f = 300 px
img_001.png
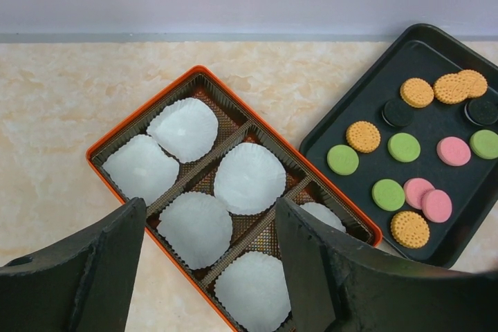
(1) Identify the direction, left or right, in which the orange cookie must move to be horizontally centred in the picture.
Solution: left
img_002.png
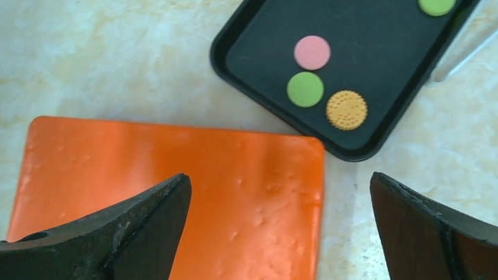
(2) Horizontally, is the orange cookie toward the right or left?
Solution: right
